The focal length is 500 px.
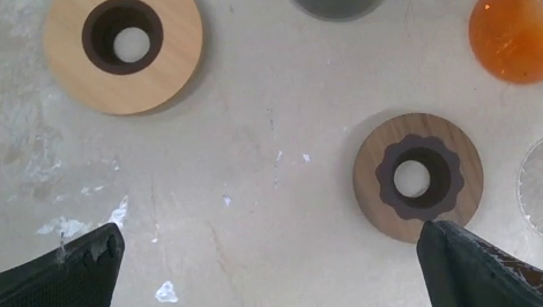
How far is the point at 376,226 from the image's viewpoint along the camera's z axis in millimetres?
368

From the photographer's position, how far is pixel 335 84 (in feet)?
1.33

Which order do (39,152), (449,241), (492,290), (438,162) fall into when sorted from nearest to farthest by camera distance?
(492,290) < (449,241) < (438,162) < (39,152)

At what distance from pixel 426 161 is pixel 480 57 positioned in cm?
10.0

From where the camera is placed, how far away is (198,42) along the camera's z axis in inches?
15.05

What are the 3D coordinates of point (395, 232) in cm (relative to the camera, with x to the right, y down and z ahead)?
(9.3, 5.9, 36.6)

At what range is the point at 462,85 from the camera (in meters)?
0.40

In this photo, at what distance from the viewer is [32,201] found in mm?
400

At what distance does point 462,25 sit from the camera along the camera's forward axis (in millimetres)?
407

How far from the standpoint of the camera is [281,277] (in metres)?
0.39

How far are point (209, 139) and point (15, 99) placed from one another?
0.515 ft

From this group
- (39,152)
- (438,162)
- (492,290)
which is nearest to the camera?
(492,290)

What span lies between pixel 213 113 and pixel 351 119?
0.367 ft

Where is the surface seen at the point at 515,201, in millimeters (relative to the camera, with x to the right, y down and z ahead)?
(201, 39, 394)

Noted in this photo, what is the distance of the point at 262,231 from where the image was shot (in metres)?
0.40

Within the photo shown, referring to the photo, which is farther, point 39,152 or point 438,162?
point 39,152

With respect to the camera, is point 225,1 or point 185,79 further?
point 225,1

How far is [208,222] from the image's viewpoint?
396 millimetres

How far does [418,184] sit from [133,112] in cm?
22.9

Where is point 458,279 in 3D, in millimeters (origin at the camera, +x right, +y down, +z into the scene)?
(49, 33, 127)

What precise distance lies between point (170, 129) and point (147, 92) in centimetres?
3.8

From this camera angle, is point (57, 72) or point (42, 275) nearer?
point (42, 275)

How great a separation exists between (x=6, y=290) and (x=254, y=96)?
0.32 m
